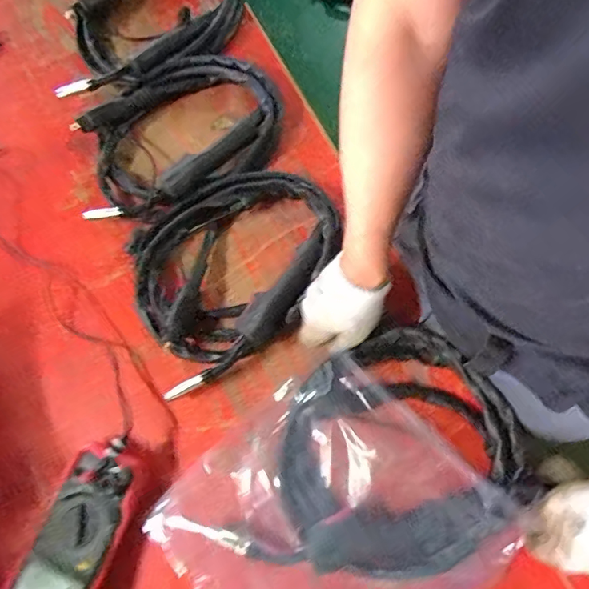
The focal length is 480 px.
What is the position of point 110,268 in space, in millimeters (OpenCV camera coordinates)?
(-264, -37, 685)

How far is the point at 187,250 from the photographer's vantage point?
66.5cm

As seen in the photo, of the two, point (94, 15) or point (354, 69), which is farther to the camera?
point (94, 15)

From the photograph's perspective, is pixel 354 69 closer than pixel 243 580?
Yes

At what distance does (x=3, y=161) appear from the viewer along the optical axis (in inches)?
29.00

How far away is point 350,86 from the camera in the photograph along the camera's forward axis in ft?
1.328

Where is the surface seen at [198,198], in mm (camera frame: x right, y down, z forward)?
(-136, -134, 673)

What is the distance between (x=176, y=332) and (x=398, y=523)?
1.135 feet

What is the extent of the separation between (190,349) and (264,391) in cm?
11.2

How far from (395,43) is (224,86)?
1.447 ft

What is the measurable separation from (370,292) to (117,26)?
2.112 feet

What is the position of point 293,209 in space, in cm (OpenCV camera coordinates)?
(-0.2, -12.1, 67.7)

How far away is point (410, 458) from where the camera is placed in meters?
0.571

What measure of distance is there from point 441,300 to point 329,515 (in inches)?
10.83

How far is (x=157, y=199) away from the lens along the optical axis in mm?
671

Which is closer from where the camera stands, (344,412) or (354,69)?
(354,69)

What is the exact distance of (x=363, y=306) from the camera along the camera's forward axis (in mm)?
517

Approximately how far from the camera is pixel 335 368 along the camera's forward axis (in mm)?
590

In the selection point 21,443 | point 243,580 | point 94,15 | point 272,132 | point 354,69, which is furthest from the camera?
point 94,15

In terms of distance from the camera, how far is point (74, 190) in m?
0.725

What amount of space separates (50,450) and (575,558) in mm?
607

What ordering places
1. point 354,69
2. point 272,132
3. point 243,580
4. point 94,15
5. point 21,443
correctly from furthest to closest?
point 94,15, point 272,132, point 21,443, point 243,580, point 354,69

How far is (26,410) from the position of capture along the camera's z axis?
24.65 inches
